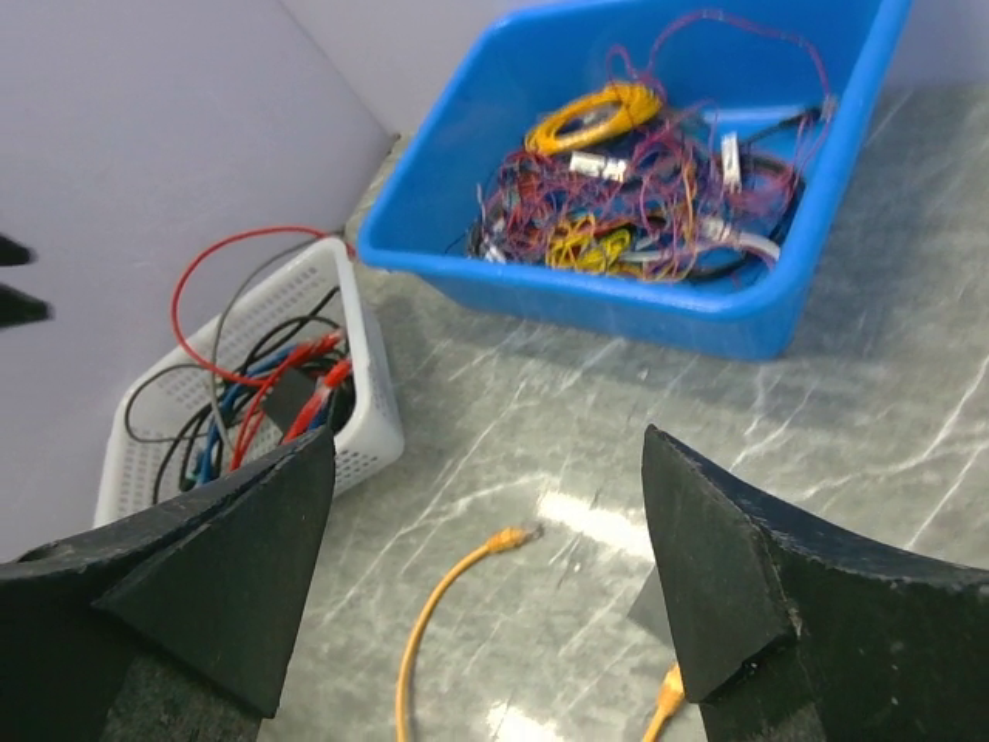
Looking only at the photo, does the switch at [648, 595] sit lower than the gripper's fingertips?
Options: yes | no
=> yes
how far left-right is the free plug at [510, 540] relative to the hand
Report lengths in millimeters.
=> Right: 8 millimetres
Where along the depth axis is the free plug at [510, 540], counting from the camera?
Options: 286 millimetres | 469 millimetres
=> 469 millimetres
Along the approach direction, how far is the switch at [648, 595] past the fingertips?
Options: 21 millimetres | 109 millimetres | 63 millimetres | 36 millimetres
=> 63 millimetres
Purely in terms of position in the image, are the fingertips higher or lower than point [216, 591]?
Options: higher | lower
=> higher
